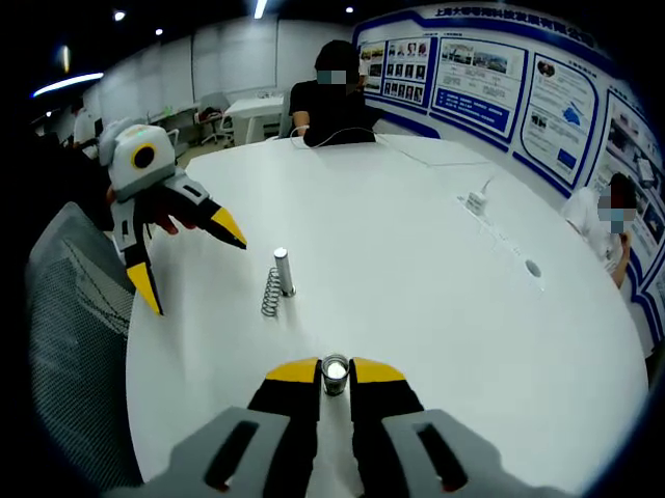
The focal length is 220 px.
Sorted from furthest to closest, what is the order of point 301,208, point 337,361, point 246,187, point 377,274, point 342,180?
point 342,180
point 246,187
point 301,208
point 377,274
point 337,361

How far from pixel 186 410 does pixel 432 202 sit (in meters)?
0.46

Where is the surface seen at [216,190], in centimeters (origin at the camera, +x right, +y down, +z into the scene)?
(-23.4, -13.1, 37.0)

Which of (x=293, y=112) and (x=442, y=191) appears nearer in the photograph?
(x=442, y=191)

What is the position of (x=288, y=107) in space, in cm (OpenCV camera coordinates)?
(-30.1, -94.0, 112.1)

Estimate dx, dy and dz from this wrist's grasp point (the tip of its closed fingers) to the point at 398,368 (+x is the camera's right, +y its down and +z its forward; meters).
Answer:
(0.050, 0.036, 0.043)

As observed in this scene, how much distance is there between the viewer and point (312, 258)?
255 millimetres

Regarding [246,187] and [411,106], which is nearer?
[246,187]

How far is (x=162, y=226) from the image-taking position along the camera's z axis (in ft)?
0.69

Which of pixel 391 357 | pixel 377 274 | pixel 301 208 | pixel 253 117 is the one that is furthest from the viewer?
pixel 253 117

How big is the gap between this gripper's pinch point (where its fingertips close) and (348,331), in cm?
6.9

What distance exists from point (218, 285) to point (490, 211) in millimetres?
513

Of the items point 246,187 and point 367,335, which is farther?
point 246,187

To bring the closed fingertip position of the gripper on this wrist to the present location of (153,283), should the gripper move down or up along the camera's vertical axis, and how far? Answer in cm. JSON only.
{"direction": "up", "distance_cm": 3.8}

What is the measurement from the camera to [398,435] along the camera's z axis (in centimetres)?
4.4

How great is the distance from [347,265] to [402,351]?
11.5 centimetres

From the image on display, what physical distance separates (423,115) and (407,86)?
0.54m

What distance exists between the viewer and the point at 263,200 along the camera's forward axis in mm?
344

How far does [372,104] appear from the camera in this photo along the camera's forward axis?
10.156ft

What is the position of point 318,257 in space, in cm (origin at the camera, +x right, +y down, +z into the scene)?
(-2.1, 0.1, 25.8)

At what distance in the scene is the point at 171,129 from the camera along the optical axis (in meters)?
2.71

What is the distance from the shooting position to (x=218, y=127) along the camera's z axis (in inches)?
117.24

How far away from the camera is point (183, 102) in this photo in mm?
2489

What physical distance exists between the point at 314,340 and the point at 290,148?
1.719 ft

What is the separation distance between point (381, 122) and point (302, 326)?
3756mm

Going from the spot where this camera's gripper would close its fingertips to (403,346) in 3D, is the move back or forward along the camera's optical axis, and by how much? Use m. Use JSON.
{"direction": "forward", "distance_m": 0.058}

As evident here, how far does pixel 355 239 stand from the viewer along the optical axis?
0.28 m
